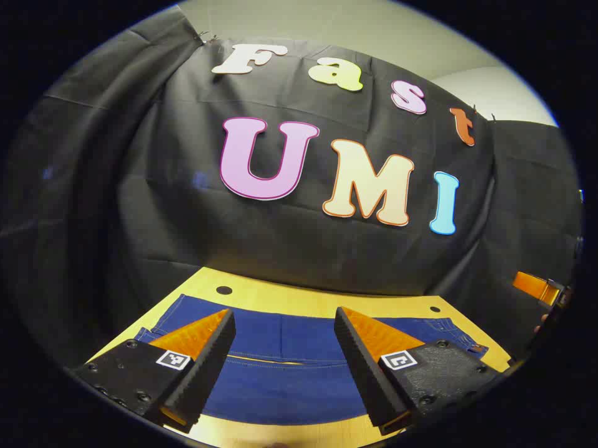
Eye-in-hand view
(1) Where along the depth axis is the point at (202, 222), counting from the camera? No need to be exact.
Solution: 23 in
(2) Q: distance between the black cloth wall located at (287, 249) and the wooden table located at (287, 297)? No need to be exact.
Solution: 7 in
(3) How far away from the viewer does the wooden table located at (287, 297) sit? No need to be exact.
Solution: 23 in
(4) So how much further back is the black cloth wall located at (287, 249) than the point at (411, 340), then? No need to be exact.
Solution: 21 in
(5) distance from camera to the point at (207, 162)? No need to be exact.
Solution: 21 in
